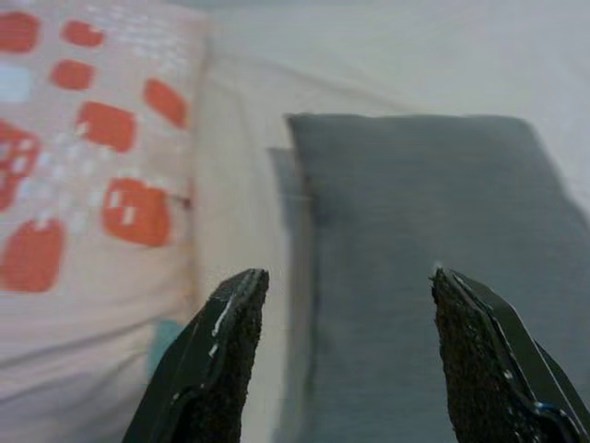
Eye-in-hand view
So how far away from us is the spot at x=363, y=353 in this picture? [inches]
It's 10.6 in away.
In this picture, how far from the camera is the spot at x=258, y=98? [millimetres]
About 577 mm.
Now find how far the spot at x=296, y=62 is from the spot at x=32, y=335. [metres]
0.535 m
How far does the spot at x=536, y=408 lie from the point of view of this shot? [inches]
Around 2.5 in.
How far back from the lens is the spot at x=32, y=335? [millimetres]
267 mm or so.
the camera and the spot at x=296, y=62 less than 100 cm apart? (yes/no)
Yes
